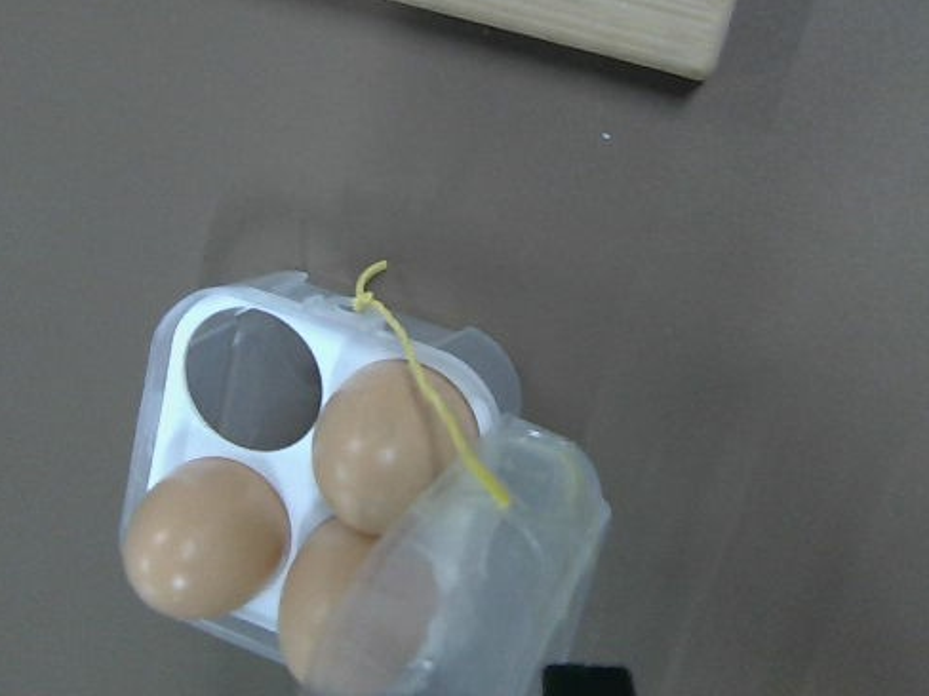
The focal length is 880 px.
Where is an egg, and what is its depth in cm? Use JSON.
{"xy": [206, 542], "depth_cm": 23.0}
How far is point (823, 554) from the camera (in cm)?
24.7
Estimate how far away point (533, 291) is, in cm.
25.5
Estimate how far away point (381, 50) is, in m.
0.254
